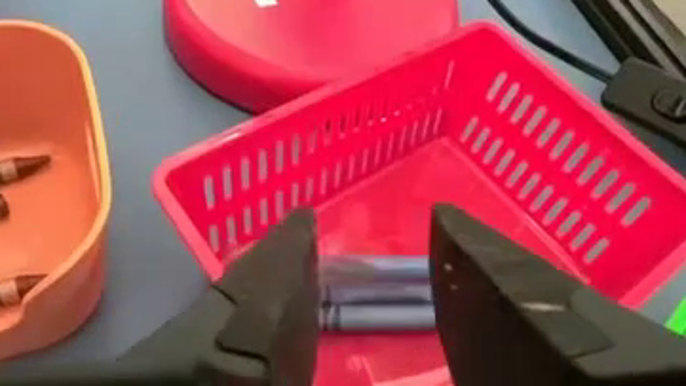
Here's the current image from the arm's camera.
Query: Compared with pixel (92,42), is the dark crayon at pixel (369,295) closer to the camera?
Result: yes
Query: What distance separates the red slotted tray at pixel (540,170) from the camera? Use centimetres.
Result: 25.5 cm
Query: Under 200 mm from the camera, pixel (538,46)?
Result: no
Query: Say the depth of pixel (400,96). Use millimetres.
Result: 241 mm
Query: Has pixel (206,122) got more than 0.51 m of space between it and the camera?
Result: no
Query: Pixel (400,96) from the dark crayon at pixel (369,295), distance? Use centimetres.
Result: 7.7 cm
